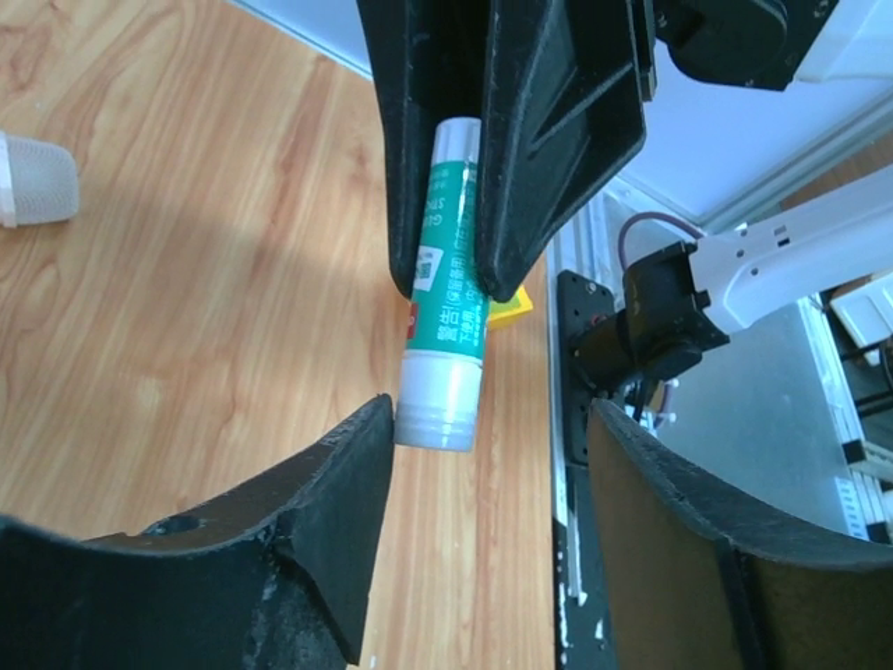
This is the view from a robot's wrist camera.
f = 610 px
(1) Robot, is the glue stick under 5 centimetres from your finger tips? (Y/N)
Solution: Y
